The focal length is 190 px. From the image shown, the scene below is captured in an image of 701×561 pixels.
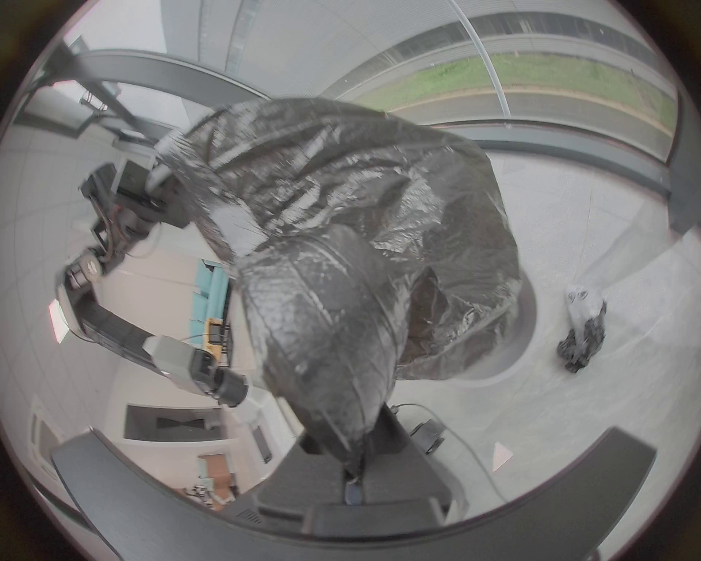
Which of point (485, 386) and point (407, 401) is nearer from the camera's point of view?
point (485, 386)

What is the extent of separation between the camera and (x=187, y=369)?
0.272m

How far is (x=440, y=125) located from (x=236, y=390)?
3.312 feet

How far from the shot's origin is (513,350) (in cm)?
34.3

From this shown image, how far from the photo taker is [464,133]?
455 millimetres

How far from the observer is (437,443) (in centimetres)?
36.6

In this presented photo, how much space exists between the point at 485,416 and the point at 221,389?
631mm

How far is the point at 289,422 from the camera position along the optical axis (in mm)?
320

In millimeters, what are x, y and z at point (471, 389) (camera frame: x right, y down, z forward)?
(314, 276, 393)

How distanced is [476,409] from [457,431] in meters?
0.086

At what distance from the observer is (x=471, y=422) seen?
0.368m

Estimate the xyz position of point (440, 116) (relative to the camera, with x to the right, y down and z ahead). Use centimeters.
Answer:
(31.4, -57.1, 48.6)

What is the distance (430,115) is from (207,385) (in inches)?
39.58

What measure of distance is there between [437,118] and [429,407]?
3.084 ft

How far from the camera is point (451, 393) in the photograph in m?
0.429

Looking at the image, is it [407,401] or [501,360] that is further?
[407,401]

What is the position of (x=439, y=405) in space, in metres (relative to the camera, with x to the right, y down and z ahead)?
(0.251, 0.346, 0.441)

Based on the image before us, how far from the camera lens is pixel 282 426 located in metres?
0.315

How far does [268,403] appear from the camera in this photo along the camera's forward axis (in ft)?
1.187

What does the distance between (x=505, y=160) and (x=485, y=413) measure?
27.35 inches
